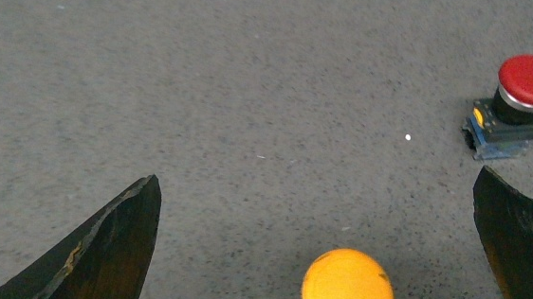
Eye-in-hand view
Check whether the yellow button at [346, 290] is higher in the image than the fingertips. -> No.
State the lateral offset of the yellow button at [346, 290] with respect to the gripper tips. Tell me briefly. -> 2.1 cm to the right.
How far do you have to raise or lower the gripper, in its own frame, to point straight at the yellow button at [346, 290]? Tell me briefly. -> 7.6 cm down in the tool frame.
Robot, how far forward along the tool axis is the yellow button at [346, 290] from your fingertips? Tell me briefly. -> Close to 2.0 cm.
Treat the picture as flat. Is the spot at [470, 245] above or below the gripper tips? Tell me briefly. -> In the picture, the spot at [470, 245] is below the gripper tips.
